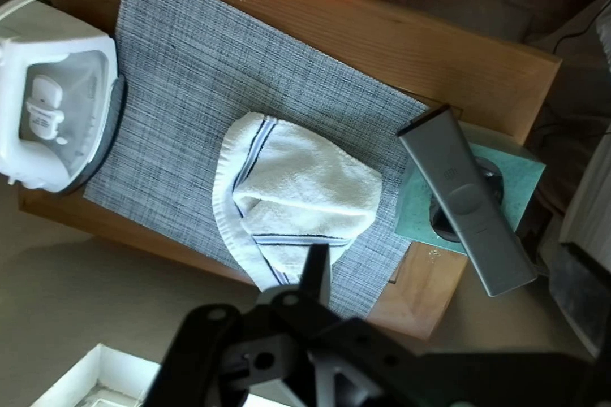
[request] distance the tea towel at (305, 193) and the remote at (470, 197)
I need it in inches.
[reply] Looks like 8.9 inches.
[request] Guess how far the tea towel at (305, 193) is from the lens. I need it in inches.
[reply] I'd say 21.2 inches.
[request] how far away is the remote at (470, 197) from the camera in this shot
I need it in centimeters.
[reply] Maybe 39.7 centimeters.
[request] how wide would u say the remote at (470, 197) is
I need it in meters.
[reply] About 0.050 meters, judging by the image.
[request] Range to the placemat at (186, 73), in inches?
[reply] Roughly 20.4 inches from the viewpoint.
